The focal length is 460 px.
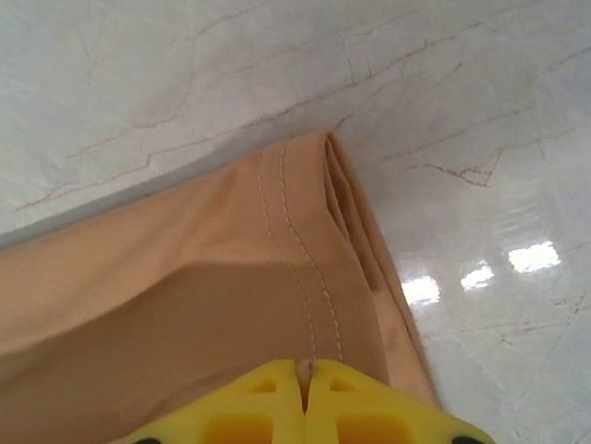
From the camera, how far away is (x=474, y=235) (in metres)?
0.126

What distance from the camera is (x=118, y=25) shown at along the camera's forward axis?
0.391 feet

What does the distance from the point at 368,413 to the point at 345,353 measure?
0.217 feet

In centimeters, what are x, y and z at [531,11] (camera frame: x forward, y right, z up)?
(10.5, 5.4, 4.9)

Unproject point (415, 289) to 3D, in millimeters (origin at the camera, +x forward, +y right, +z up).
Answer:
(134, 35, -20)

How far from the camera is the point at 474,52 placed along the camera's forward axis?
0.360 ft

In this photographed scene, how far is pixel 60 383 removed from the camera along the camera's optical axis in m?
0.160

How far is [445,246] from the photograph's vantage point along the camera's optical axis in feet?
0.420

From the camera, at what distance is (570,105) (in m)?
0.111

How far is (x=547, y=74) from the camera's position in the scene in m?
0.109

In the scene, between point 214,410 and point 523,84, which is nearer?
point 214,410

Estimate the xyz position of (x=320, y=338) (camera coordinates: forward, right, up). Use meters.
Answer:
(0.137, 0.007, -0.034)

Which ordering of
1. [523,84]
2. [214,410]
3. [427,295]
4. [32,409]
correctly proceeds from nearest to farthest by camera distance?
[214,410], [523,84], [427,295], [32,409]

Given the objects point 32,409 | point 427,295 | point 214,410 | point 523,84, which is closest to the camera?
point 214,410

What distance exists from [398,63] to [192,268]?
0.264ft

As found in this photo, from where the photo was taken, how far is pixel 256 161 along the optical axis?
0.407ft

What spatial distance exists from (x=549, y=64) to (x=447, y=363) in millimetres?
88

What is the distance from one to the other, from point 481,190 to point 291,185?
5.0cm

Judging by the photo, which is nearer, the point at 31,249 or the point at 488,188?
the point at 488,188

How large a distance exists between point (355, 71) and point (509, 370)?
3.88 inches

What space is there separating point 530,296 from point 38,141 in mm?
148

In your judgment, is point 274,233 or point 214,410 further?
point 274,233

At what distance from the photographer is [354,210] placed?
12.4 centimetres
